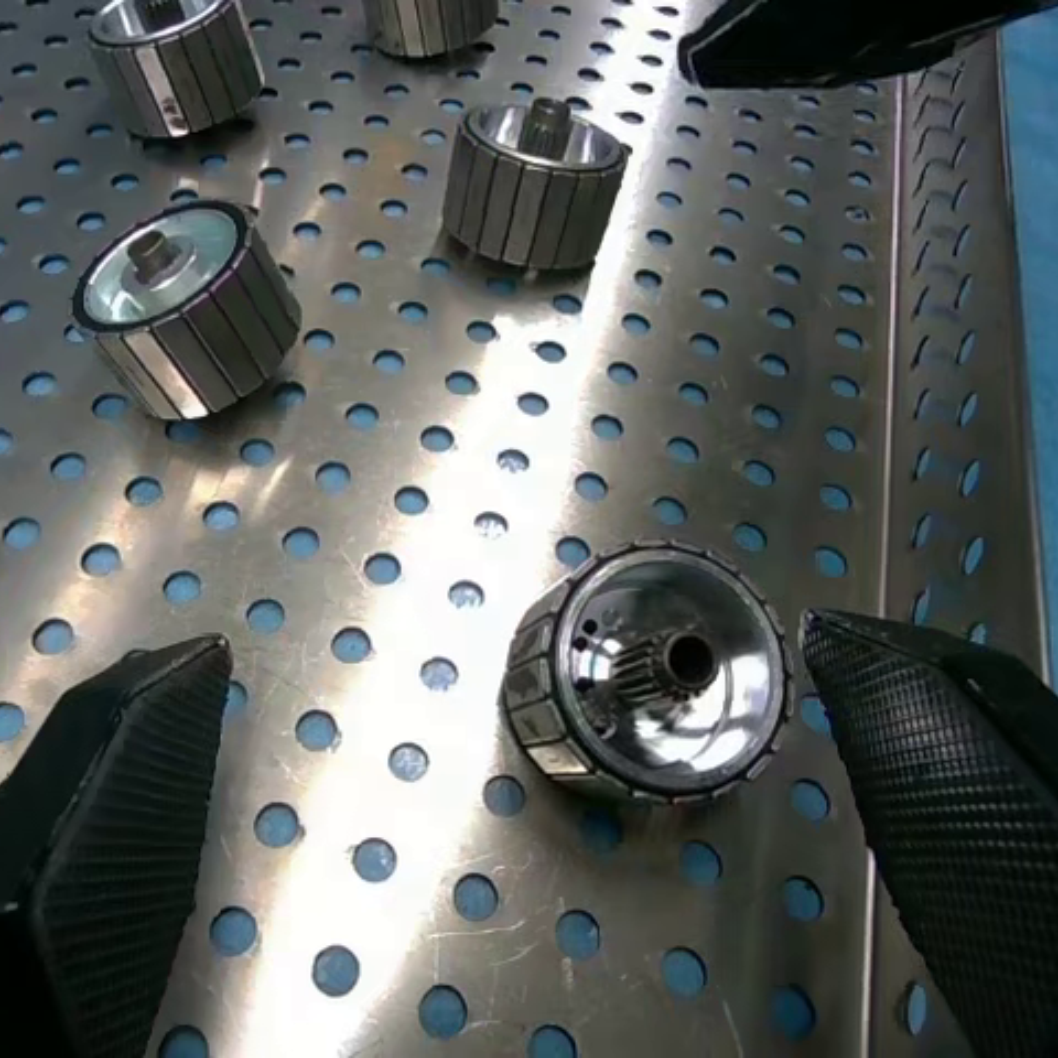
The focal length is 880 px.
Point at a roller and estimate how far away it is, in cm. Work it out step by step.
Pixel: (649, 673)
Edge pixels: (632, 793), (664, 544)
Apparent span = √((664 - 632)² + (793 - 544)²) = 251 px
Real span ≈ 3.2 cm
Distance = focal length × real span / apparent span = 880 × 3.2 / 251 = 11.2 cm
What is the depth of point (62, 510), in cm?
14.1
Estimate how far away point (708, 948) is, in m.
0.11
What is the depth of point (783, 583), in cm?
14.4
